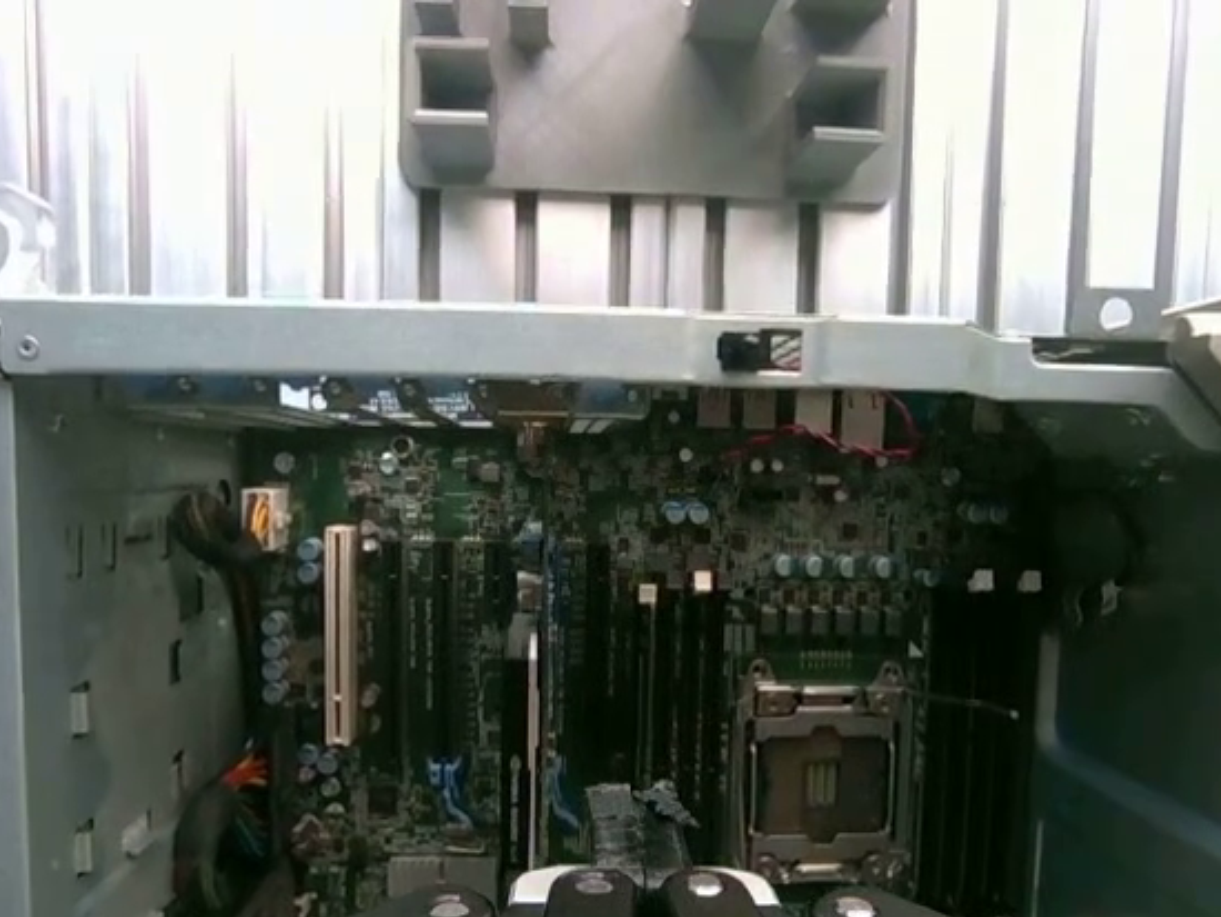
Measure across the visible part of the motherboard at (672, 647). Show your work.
Physical span ≈ 27.2 cm
Opposite edges: (263, 672), (930, 632)
Span in pixels = sqrt((930 - 263)^2 + (672 - 632)^2) = 668 px
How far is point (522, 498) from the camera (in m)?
0.353
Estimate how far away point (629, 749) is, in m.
0.359
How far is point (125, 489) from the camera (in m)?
0.255
